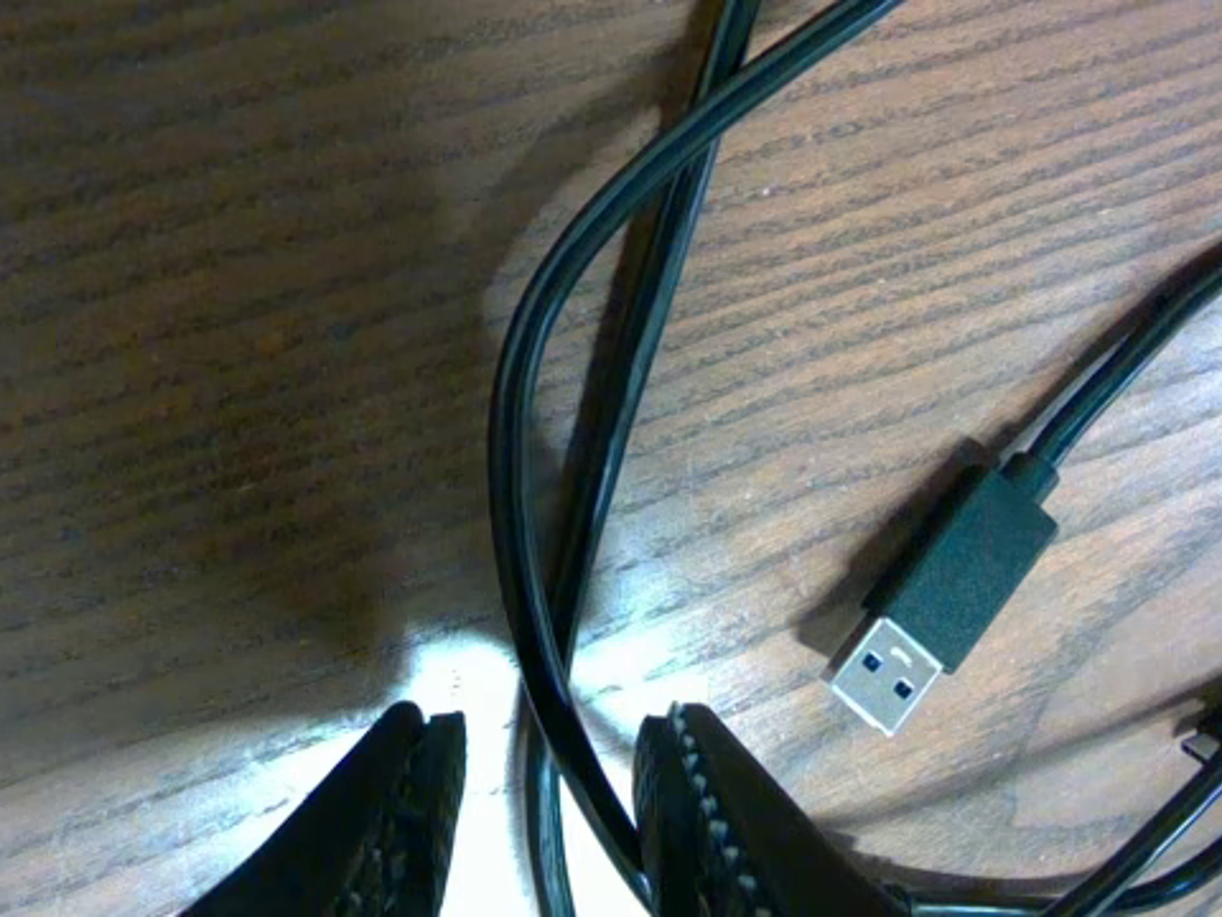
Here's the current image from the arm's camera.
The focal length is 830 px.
[request] What's the overall length of the black USB plug at (943,589)? Roughly is fine. Write numbers in words.
[reply] Five centimetres
